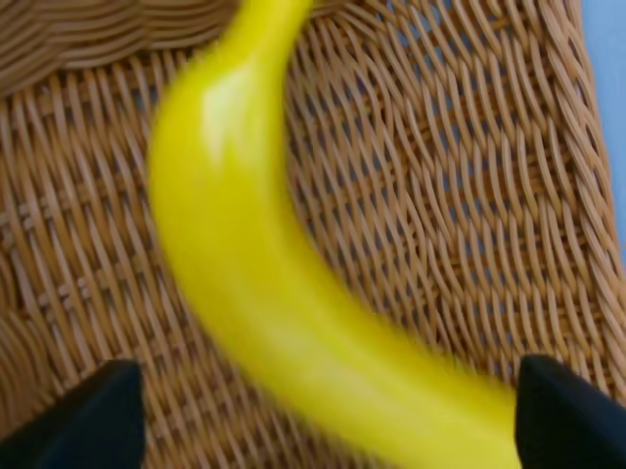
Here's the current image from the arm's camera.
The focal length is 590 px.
(1) Point (x=65, y=127) is how far from the camera? (Unit: millimetres) Leave out the unit.
Solution: 172
(2) Point (x=88, y=24) is how far from the camera? (Unit: millimetres) Leave out the unit.
Solution: 156
(3) Point (x=535, y=148) is how far from the camera? (Unit: millimetres) Leave out the unit.
Solution: 193
(4) Point (x=160, y=91) is how far from the camera? (Unit: millimetres) Leave out the unit.
Solution: 183
